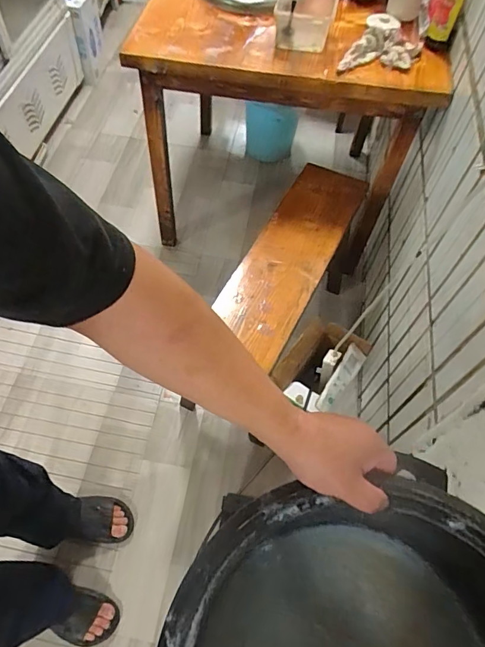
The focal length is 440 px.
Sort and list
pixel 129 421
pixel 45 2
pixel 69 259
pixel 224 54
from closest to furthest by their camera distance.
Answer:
1. pixel 69 259
2. pixel 224 54
3. pixel 129 421
4. pixel 45 2

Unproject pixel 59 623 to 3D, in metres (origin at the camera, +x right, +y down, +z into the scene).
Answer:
(-0.409, 0.670, 0.949)

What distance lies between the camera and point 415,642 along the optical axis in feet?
1.564

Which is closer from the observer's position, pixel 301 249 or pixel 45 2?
pixel 301 249

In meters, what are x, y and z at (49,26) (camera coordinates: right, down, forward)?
(-0.781, -1.192, 1.788)

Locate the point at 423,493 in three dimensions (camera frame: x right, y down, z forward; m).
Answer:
(0.165, 0.158, 0.415)

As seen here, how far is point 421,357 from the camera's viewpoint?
0.949 metres

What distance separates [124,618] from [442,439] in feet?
2.822

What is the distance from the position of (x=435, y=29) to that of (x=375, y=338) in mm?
798

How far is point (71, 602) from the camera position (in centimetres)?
99.2

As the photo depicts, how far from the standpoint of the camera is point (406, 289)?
1.143m

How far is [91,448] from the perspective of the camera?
123.3 centimetres

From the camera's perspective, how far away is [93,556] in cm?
109.3

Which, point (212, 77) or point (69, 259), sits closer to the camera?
point (69, 259)

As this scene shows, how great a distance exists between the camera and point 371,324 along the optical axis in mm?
1300

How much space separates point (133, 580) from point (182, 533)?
165 mm

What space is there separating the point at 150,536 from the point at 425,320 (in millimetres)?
874

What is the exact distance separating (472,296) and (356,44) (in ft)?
2.487

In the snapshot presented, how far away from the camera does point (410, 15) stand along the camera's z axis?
1291 mm

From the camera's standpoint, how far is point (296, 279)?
1.105 m

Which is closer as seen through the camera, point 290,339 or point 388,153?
point 290,339

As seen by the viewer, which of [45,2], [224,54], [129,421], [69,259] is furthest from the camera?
[45,2]

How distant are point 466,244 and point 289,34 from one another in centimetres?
68.7
